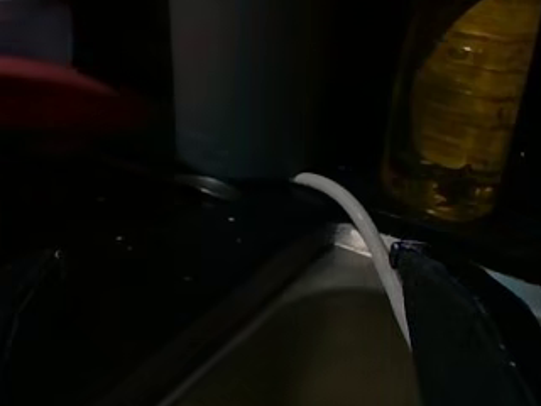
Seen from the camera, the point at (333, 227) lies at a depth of 0.481 m.
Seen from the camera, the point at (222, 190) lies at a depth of 0.484 m.
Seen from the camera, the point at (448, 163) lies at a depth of 0.466 m.
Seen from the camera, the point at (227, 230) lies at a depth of 0.443 m.
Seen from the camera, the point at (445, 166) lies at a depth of 0.468 m.
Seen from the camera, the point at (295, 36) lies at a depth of 0.447 m.
